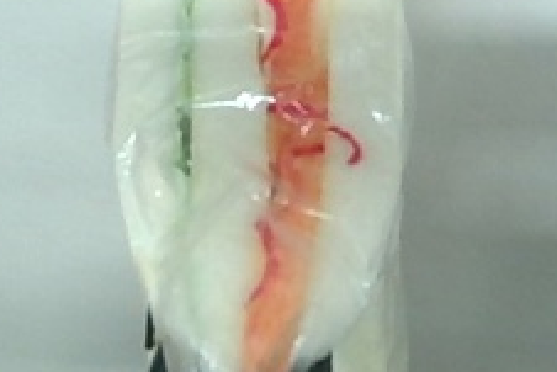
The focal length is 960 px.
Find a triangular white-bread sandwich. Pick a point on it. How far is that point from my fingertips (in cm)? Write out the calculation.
Where the fingertips would meet: pixel (253, 361), depth ≈ 16.3 cm
Triangular white-bread sandwich: pixel (260, 55), depth ≈ 15.7 cm
Ahead = object depth - fingertip depth = 15.7 - 16.3 = -0.6 cm
Right of the fingertips ≈ 0.2 cm
Down from the fingertips ≈ -5.2 cm
Distance = √(ahead² + right² + down²) = √((-0.6)² + 0.2² + (-5.2)²) = 5.2 cm
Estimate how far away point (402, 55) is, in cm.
15.9
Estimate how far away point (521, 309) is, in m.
0.288
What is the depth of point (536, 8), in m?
0.270
